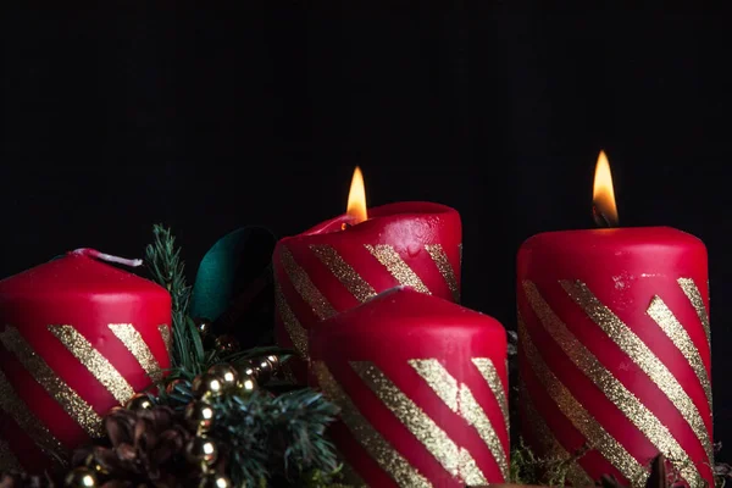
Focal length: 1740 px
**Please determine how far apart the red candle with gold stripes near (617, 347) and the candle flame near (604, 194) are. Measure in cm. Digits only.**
6.2

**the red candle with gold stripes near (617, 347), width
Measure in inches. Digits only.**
2.3

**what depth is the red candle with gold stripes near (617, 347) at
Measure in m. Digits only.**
0.529

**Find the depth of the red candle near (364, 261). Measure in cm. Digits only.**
55.6

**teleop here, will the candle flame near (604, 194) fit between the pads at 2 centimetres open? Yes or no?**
Yes.

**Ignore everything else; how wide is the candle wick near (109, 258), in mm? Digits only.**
2

